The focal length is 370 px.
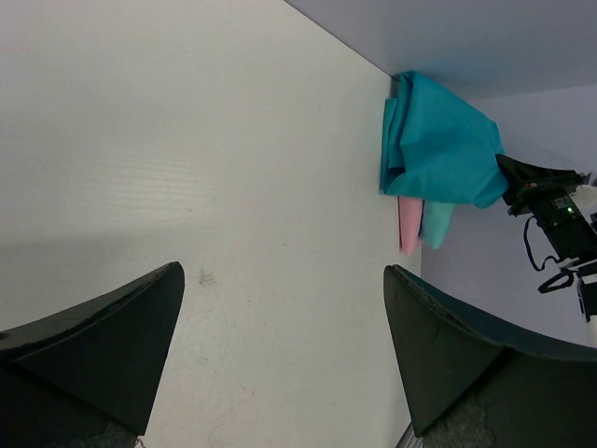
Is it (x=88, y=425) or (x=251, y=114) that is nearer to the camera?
(x=88, y=425)

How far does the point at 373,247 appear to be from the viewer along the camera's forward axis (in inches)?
22.75

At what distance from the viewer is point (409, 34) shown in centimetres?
44.8

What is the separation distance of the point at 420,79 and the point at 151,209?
0.488 m

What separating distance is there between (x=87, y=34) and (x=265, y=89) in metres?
0.164

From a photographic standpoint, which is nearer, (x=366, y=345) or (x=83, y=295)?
(x=83, y=295)

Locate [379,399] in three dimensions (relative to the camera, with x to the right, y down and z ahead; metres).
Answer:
(0.144, 0.297, 0.635)

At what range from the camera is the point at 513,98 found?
72.5 centimetres

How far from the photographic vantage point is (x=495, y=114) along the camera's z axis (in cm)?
74.7

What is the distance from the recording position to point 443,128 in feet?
1.930

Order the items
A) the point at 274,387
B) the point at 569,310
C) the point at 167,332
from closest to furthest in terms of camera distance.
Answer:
the point at 167,332, the point at 274,387, the point at 569,310

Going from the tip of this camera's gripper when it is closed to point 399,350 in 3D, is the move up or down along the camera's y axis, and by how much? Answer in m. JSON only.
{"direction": "down", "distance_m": 0.025}

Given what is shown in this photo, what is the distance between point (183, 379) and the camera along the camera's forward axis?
28.1cm

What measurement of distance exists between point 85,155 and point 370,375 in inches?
21.10

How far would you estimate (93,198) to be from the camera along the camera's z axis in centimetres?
21.9

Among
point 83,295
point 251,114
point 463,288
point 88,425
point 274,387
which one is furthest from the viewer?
point 463,288

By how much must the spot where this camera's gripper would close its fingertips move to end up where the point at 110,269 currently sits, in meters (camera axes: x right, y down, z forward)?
(-0.112, 0.009, 0.080)

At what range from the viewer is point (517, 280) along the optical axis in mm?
759

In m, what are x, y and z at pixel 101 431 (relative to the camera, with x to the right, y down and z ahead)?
(-0.047, 0.049, 0.088)

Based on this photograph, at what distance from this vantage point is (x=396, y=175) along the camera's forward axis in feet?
1.942

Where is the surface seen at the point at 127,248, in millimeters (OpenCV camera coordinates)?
(-111, 13, 239)

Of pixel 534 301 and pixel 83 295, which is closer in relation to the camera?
pixel 83 295

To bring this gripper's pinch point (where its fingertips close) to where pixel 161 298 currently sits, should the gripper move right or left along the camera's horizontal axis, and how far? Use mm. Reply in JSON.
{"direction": "left", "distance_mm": 41}

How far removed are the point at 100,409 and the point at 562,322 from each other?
873 mm

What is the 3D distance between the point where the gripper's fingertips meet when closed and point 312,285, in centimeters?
28.8

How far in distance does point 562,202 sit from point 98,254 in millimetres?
635

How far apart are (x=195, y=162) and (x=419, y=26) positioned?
1.067ft
